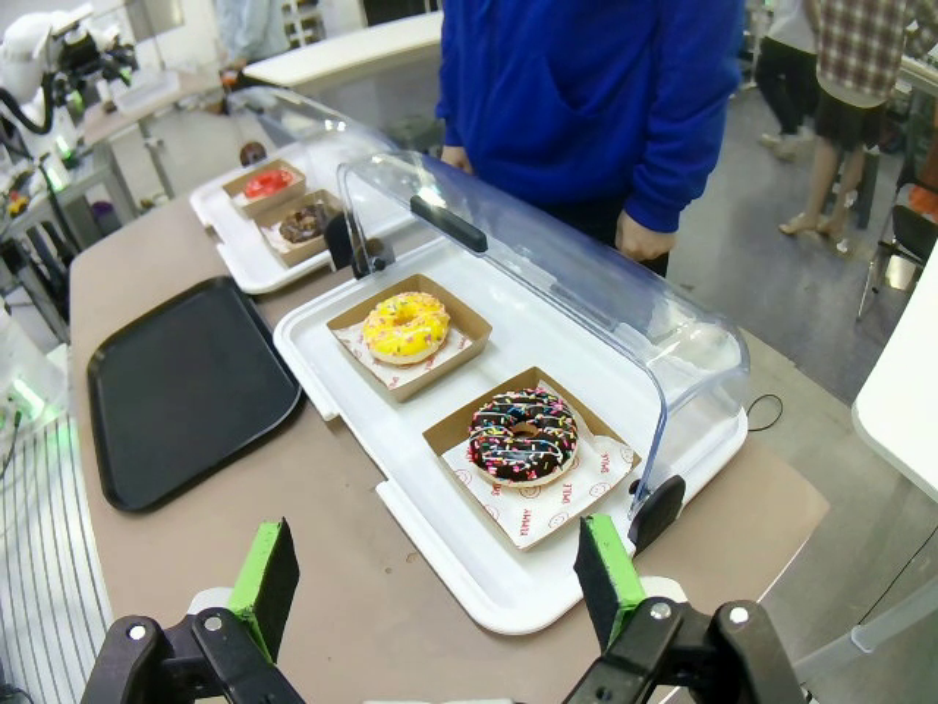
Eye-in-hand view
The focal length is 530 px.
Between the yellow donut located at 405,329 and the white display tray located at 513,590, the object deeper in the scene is the yellow donut.
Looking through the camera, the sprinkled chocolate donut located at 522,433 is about 17.4 in away.
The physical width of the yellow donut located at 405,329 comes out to 3.6 in.
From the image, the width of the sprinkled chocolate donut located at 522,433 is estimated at 3.5 in.
